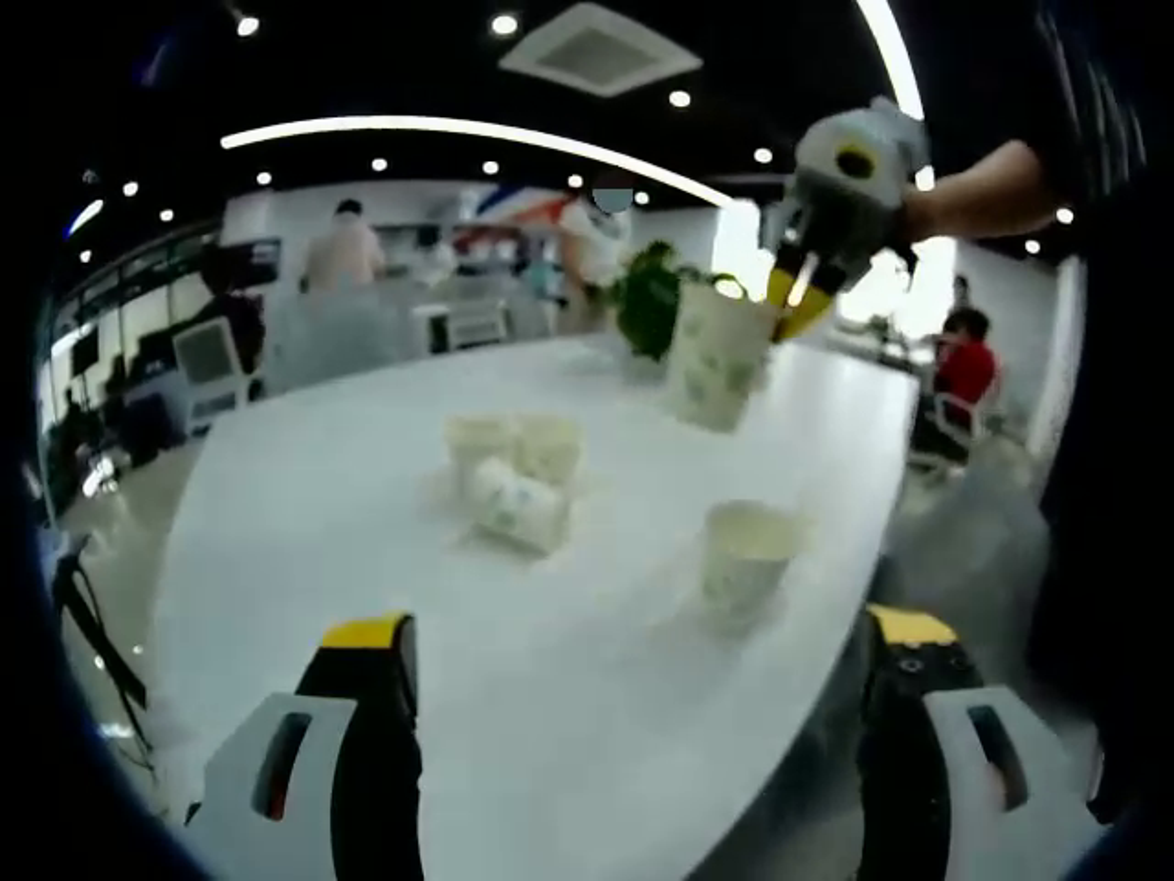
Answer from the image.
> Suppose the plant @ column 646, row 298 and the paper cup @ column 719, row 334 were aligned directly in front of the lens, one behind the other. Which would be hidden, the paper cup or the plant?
the plant
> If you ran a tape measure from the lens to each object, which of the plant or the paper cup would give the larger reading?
the plant
